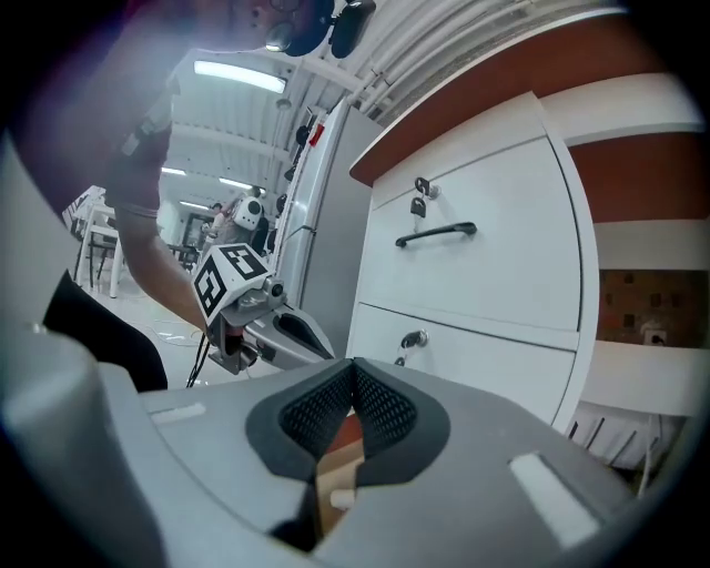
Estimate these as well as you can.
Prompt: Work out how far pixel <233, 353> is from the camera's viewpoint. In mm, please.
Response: approximately 179 millimetres

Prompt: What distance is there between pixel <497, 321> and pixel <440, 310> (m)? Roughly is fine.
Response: approximately 0.06 metres

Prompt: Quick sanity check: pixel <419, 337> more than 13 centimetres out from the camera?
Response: yes

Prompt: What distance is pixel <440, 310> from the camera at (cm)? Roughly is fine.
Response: approximately 16 centimetres

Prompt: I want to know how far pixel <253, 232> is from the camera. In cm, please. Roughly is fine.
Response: approximately 208 centimetres

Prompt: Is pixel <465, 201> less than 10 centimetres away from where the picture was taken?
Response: no

